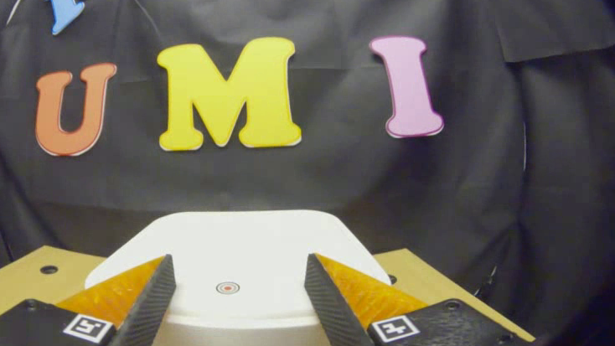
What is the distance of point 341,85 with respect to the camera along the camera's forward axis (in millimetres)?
625

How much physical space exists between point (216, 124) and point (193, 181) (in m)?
0.168

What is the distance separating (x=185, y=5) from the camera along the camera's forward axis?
54.2cm

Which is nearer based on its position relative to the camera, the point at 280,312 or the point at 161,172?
the point at 280,312

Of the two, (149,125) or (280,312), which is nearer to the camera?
(280,312)

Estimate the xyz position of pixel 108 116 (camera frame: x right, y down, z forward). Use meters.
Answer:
(-0.518, -0.167, 0.546)

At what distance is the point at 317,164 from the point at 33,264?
0.875 m

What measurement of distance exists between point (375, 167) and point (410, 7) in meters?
0.544

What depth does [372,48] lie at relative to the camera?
24.20 inches

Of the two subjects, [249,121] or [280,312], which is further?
[249,121]

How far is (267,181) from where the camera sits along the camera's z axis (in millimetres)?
633

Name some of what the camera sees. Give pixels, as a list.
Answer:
- lid [240, 243]

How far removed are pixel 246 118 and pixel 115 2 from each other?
62.9cm

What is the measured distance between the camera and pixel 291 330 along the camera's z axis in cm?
12.5

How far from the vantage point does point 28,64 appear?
0.433 m

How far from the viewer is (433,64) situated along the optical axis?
621mm

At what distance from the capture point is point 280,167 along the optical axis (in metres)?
0.634

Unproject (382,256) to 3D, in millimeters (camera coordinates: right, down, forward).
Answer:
(225, 270, 714)
